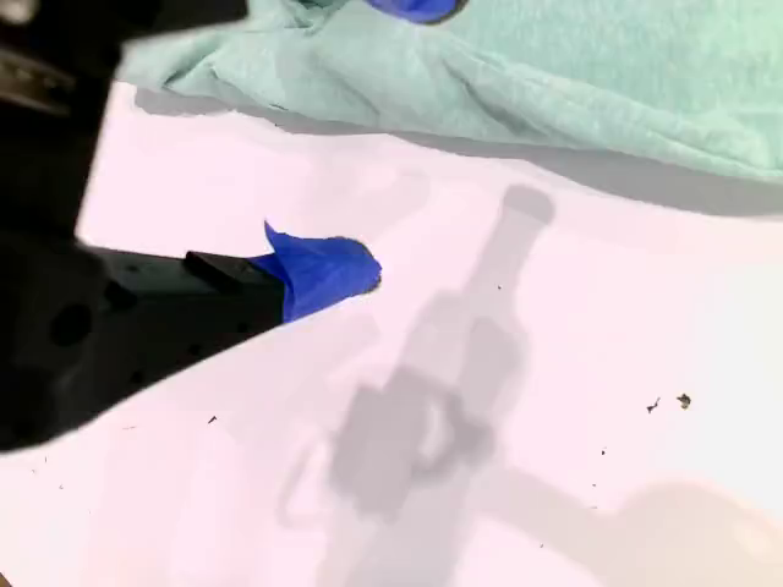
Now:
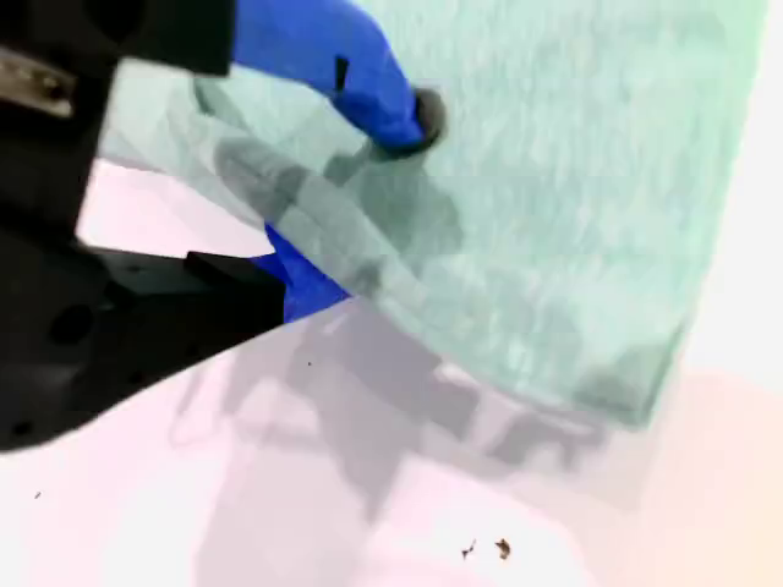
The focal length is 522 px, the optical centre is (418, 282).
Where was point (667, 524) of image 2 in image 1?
out of view
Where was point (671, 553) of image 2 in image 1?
out of view
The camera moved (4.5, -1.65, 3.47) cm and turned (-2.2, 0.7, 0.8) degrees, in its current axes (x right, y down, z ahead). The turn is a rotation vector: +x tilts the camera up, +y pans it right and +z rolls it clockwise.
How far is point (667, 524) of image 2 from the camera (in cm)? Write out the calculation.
Match in image 1: out of view, so can't triangulate
Depth ≈ 8.9 cm
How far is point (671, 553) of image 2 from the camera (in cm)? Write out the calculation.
Match in image 1: out of view, so can't triangulate
Depth ≈ 8.8 cm
